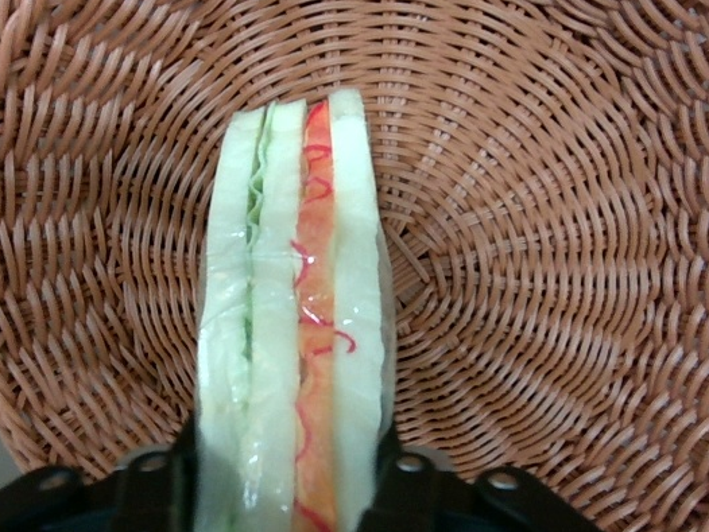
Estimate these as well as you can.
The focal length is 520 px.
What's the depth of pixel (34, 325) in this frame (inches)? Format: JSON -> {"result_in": 8}
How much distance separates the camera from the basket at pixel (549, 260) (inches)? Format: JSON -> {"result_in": 8}
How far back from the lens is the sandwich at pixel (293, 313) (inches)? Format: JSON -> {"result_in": 5}
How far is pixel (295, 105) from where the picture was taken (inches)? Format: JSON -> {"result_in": 7}
